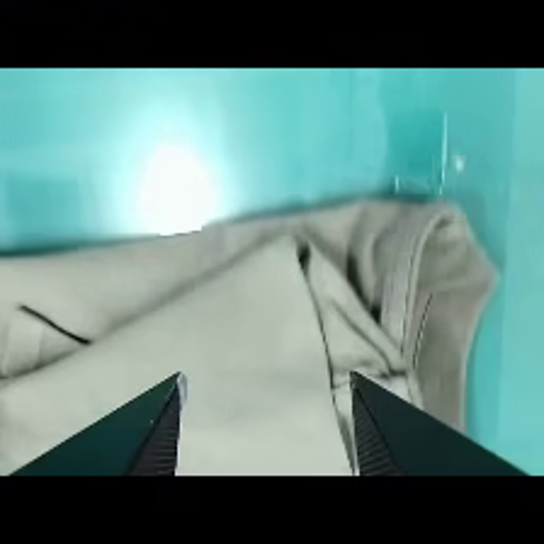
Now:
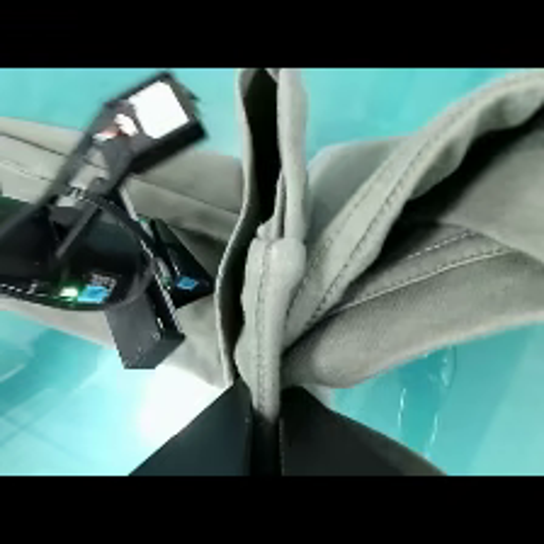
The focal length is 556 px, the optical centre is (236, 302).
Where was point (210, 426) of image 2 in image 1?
on the gripper
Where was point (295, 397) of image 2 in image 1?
on the gripper
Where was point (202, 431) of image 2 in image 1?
on the gripper
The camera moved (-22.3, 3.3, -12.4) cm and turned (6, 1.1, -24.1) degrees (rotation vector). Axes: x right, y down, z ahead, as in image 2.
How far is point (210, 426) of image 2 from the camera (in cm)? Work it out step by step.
Same point in image 1: it moves with the camera, so can't triangulate
Depth by eye ≈ 12.5 cm
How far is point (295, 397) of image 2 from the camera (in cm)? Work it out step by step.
Same point in image 1: it moves with the camera, so can't triangulate
Depth by eye ≈ 14.5 cm
